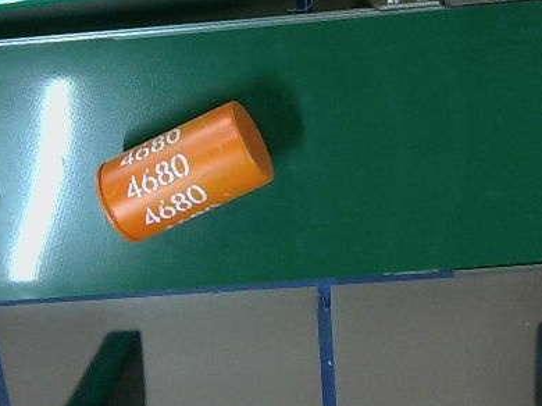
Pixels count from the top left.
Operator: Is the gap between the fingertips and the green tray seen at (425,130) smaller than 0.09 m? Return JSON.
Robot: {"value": false}
